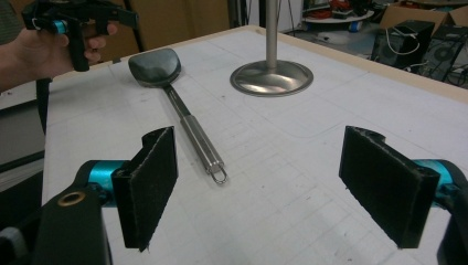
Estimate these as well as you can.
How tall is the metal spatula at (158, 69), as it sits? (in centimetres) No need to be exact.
4
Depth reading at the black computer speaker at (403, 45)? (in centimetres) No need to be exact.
142
